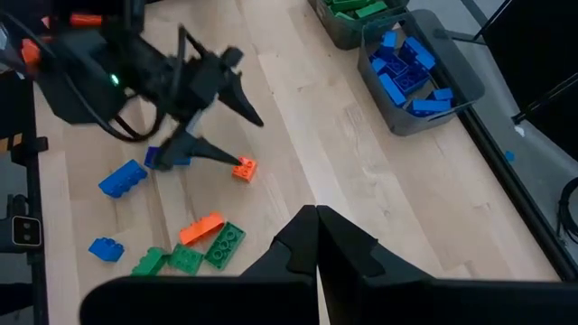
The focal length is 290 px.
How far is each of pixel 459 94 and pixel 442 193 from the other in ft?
0.56

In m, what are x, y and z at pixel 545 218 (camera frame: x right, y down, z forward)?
(0.393, 0.084, 0.448)

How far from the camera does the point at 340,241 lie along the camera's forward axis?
75 millimetres

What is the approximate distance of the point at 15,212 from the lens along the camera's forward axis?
43.2 centimetres

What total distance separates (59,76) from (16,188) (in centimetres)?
35.4

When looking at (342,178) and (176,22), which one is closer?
(342,178)

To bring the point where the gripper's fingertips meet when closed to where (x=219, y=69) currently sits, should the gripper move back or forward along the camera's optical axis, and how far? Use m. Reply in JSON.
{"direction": "forward", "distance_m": 0.209}

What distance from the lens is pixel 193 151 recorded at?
1.147 ft

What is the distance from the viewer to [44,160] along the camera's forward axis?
1.631 feet

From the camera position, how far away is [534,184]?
1330 millimetres

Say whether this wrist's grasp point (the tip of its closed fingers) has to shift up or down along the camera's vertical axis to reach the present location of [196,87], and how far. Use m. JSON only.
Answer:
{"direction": "up", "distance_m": 0.099}

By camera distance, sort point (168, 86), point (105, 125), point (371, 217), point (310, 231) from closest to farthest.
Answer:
1. point (310, 231)
2. point (105, 125)
3. point (168, 86)
4. point (371, 217)

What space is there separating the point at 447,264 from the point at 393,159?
181 mm

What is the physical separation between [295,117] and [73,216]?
39.8 cm

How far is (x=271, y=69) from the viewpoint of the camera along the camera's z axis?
0.56m

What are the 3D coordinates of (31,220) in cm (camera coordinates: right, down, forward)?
(-39.2, 8.4, 43.8)

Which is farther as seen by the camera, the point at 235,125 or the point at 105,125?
the point at 235,125

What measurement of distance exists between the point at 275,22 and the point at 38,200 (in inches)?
21.09

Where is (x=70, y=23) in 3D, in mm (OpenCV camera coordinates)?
(-219, -141, 289)

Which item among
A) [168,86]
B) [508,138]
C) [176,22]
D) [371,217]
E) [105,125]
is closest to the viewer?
[105,125]

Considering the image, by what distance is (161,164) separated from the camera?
0.33m

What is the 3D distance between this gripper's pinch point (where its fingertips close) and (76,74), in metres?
0.26

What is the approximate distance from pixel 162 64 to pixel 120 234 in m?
0.28

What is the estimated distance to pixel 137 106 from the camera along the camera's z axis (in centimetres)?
53.3

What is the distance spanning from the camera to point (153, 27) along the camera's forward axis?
600 mm

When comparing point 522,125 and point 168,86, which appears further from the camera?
point 522,125

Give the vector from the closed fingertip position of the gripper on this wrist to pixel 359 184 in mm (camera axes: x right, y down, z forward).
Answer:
(104, 14, 373)
